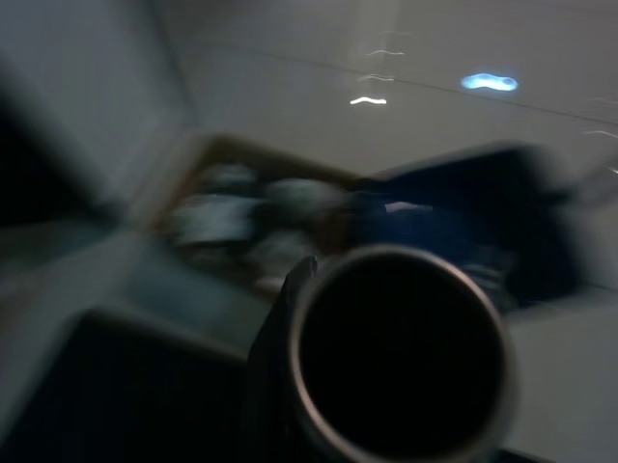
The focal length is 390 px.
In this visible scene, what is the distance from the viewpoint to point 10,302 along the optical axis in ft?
2.576

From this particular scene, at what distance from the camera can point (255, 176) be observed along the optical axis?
0.827 metres

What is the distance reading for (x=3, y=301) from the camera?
787mm

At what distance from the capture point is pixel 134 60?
2.659 feet

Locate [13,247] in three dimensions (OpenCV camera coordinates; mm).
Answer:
(-657, 24, 838)

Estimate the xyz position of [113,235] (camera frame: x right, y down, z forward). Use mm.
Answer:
(-427, -1, 826)

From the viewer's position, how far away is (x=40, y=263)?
0.818 metres

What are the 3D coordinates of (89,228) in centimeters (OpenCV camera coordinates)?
(-48.9, -1.8, 84.1)

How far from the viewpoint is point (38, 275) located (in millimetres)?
807

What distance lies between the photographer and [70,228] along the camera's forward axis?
0.846 meters

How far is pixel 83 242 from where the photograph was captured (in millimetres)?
828

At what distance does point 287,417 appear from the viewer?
0.226 feet
